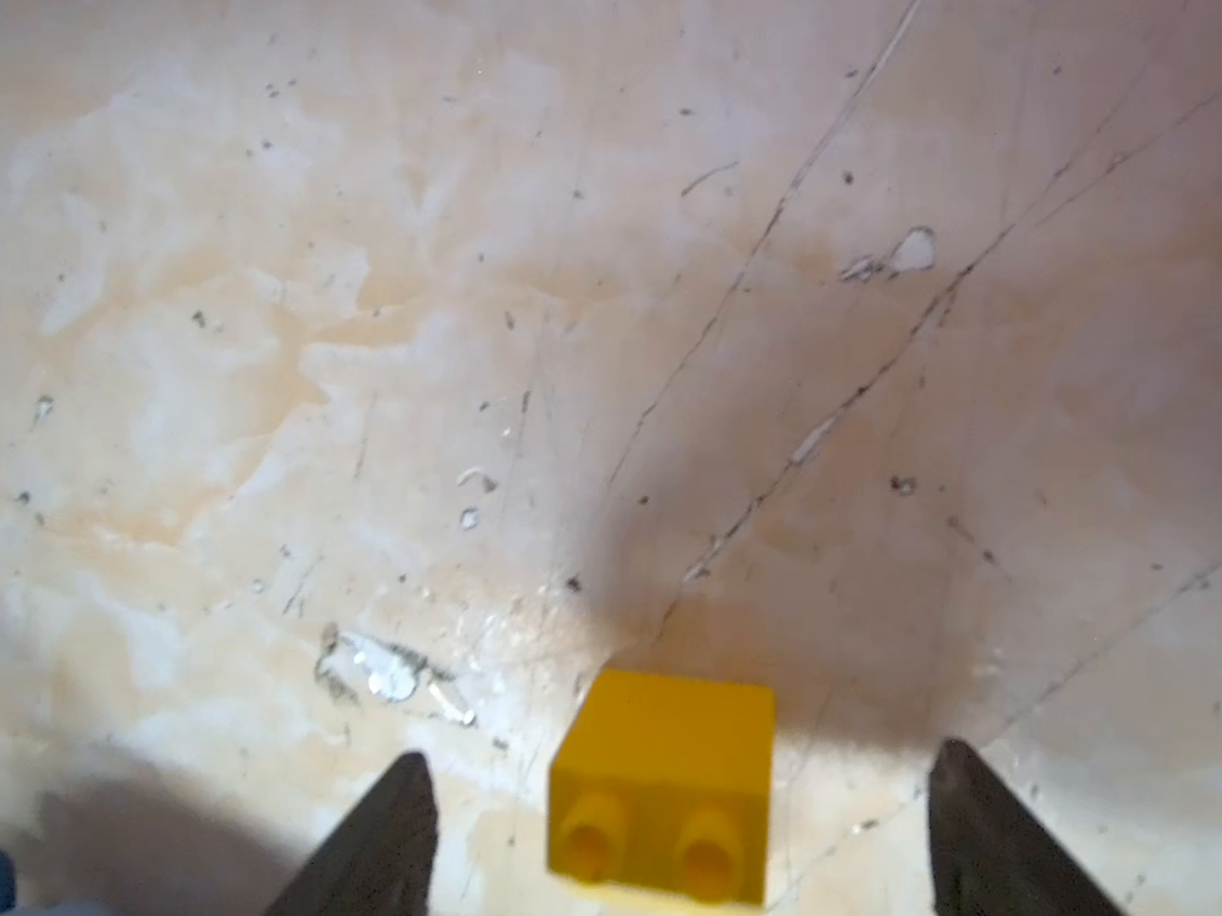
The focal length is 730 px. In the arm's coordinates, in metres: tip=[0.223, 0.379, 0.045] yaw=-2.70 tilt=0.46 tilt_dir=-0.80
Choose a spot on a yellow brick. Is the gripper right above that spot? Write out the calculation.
Yellow brick: pixel (659, 776)
Where the gripper would land: (682, 779)
Gap right in the image ≈ -0.003 m
Gap up in the image ≈ 0.000 m
Image right, in the arm's axes = (cos(yaw), sin(yaw)) = (cos(-2.70), sin(-2.70)) = (-0.904, -0.427)
Image up, in the arm's axes = (-sin(yaw), cos(yaw)) = (0.427, -0.904)
Move = gap right * image right + gap up * image up = -0.003 * (-0.904, -0.427) + 0.000 * (0.427, -0.904) = (0.003, 0.001) m
Target = tip + move = (0.223, 0.379) + (0.003, 0.001) = (0.226, 0.380) m
Length of the move = sqrt(0.003^2 + 0.001^2) = 0.003 m
Lined up (within 0.02 m)? 0.003 < 0.02, so yes
